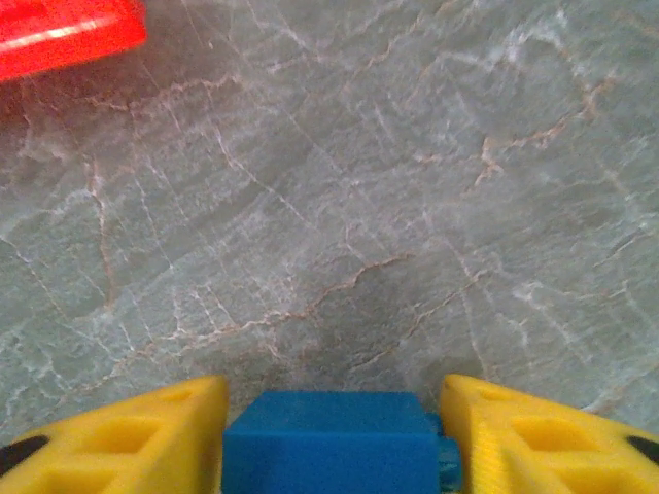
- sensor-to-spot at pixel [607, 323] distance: 10.0 centimetres
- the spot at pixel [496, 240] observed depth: 10.4 centimetres
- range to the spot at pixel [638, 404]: 9.7 centimetres
